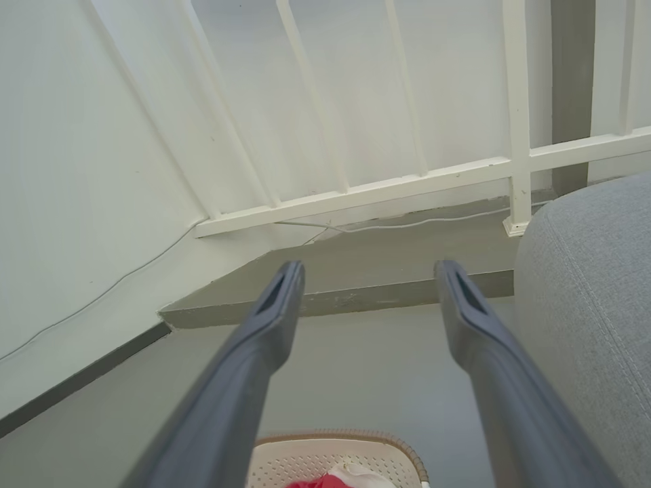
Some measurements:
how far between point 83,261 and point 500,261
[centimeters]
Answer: 99 cm
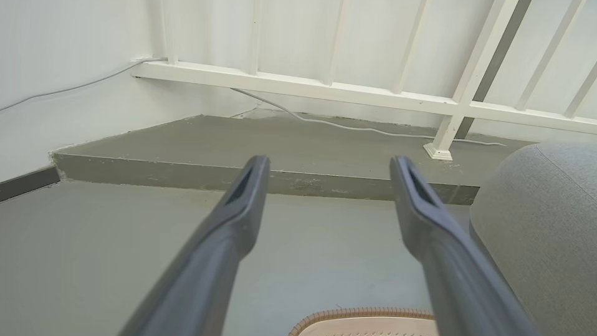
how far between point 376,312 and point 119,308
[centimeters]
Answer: 41 cm
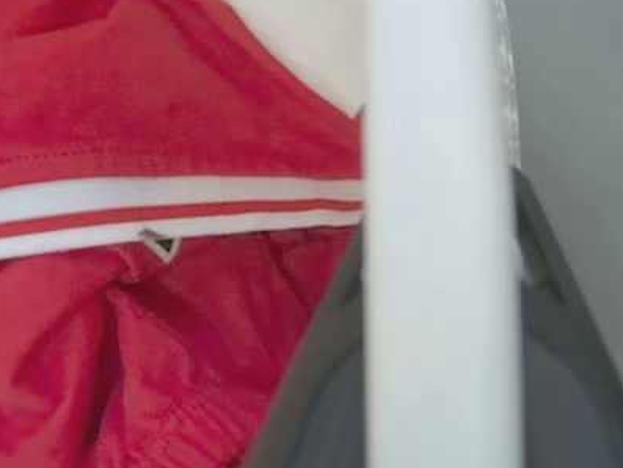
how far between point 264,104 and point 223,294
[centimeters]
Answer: 4 cm
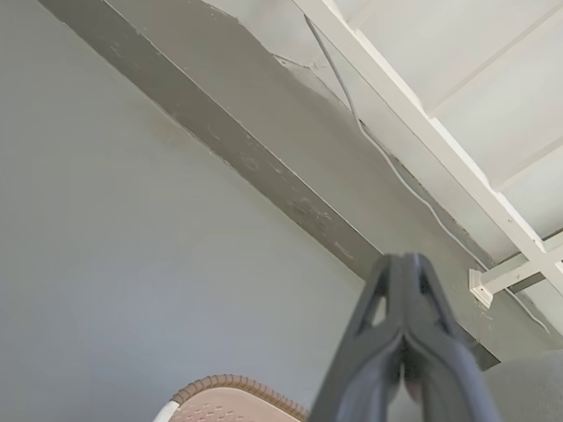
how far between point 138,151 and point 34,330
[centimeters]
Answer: 28 cm
